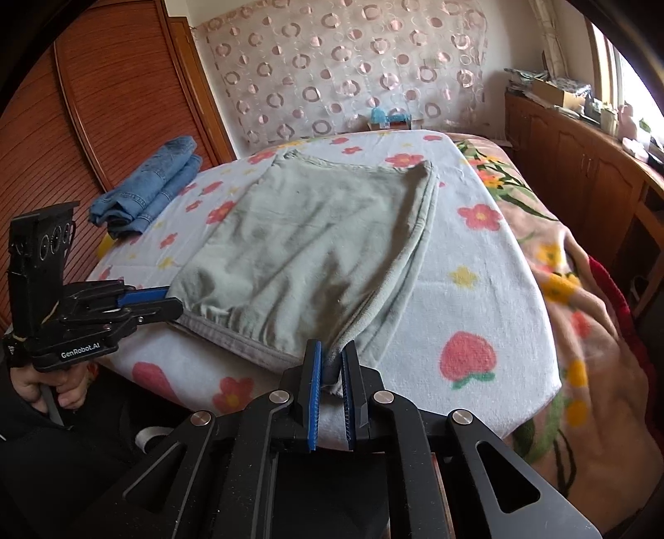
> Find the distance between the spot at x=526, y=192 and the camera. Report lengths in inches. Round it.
26 in.
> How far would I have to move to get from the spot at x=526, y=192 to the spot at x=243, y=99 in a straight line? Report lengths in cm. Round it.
231 cm.
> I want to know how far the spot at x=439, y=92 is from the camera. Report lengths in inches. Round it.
59 in.
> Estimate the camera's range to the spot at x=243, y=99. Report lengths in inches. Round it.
72 in.
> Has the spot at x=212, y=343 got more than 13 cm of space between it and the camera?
Yes.
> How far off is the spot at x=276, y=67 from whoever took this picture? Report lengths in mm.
1576 mm.
